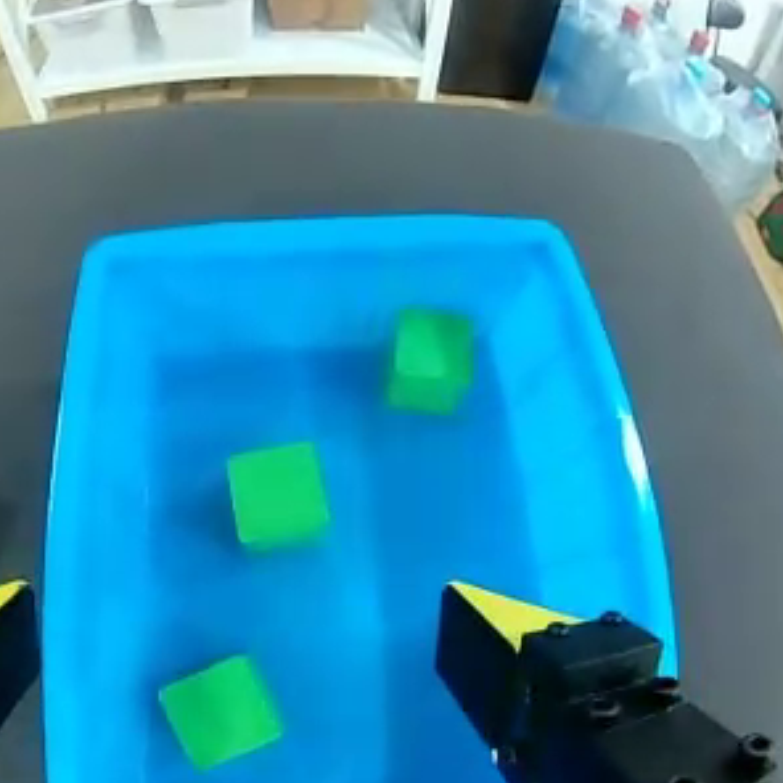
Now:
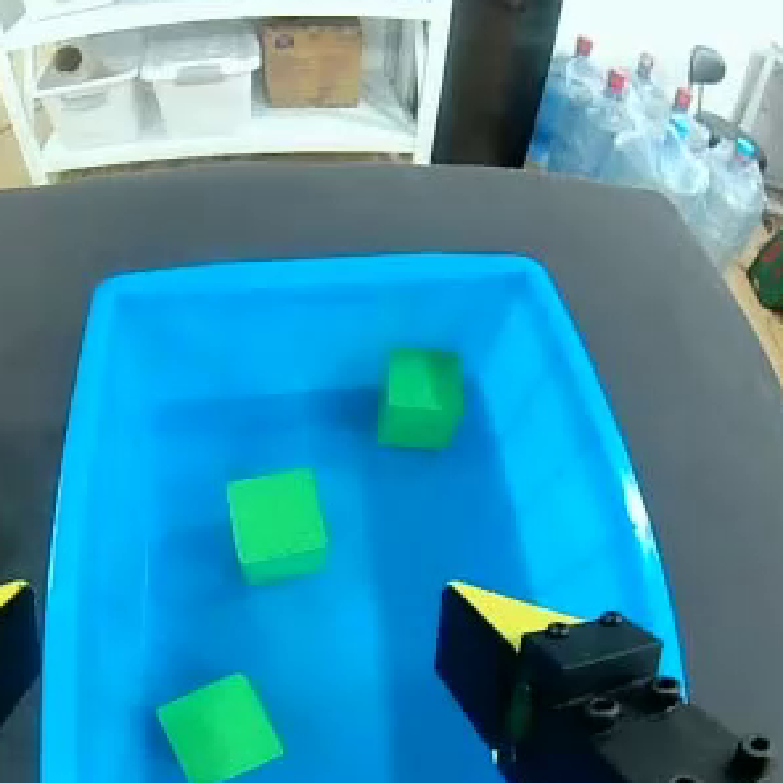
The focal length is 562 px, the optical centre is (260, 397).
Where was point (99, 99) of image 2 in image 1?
[94, 23]
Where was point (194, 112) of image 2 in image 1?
[193, 34]
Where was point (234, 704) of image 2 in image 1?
[235, 686]
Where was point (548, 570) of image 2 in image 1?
[553, 549]
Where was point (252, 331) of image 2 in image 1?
[253, 292]
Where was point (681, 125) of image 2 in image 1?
[696, 68]
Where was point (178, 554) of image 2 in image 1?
[178, 522]
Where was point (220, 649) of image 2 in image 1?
[221, 624]
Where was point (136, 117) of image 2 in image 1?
[133, 40]
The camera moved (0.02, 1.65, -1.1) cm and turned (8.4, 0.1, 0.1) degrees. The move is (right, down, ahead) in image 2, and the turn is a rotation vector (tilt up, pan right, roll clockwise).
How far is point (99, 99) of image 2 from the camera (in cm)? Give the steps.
Match in image 1: (94, 23)
Lens distortion: too large to triangulate
Estimated depth ≈ 126.5 cm
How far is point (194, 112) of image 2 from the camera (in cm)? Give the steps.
Match in image 1: (193, 34)
Lens distortion: too large to triangulate
Estimated depth ≈ 132.3 cm
